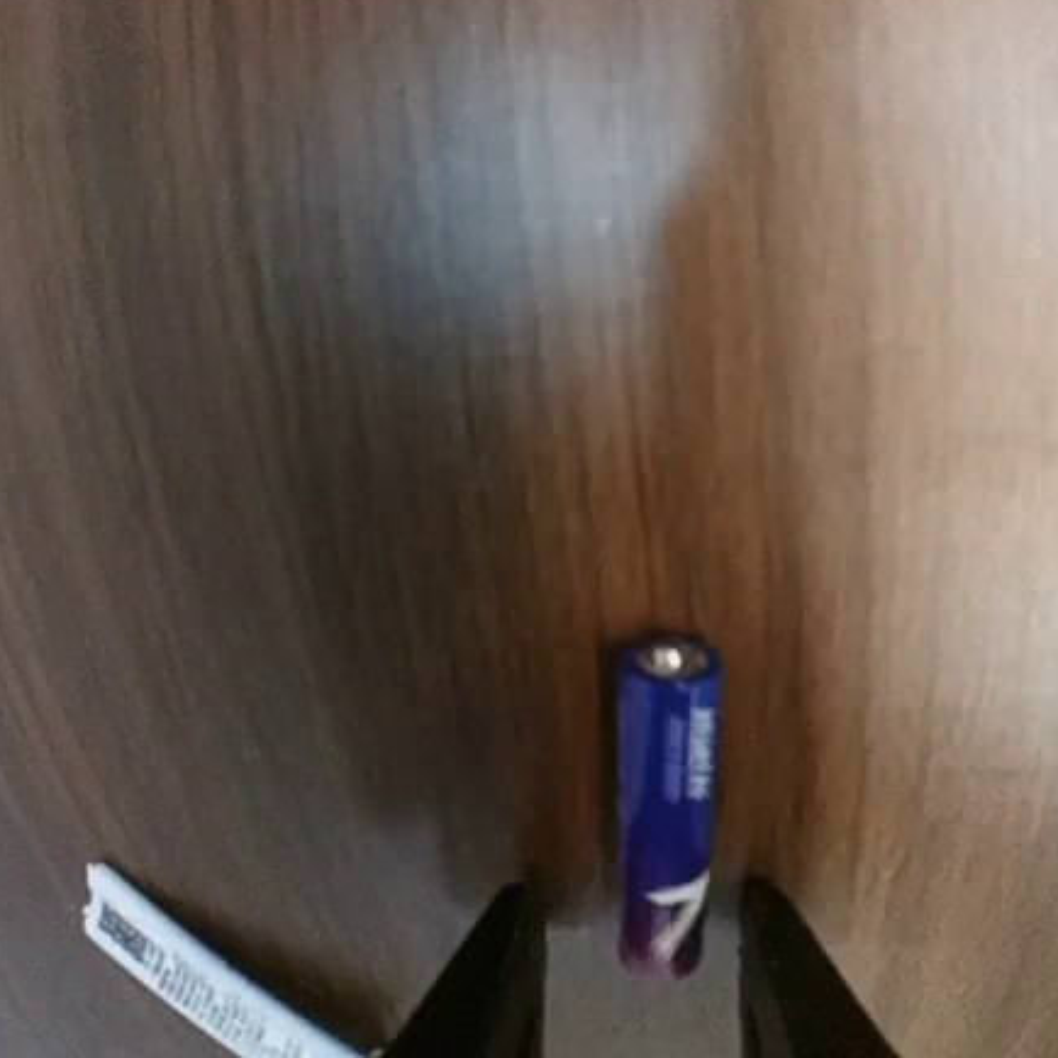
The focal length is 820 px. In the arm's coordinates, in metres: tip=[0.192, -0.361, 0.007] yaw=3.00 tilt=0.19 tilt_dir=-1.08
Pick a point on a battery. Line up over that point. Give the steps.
Battery: pixel (664, 795)
Spot straight below the gripper: (641, 922)
Offset right in the image: about 0.003 m
Offset up in the image: about 0.025 m
Image right, in the arm's axes = (cos(yaw), sin(yaw)) = (cos(3.00), sin(3.00)) = (-0.990, 0.141)
Image up, in the arm's axes = (-sin(yaw), cos(yaw)) = (-0.141, -0.990)
Move = offset right * image right + offset up * image up = 0.003 * (-0.990, 0.141) + 0.025 * (-0.141, -0.990) = (-0.006, -0.024) m
Goal = tip + move = (0.192, -0.361) + (-0.006, -0.024) = (0.186, -0.385) m
Length of the move = sqrt((-0.006)^2 + (-0.024)^2) = 0.025 m
Lined up before moving (within 0.02 m)? 0.025 >= 0.02, so no
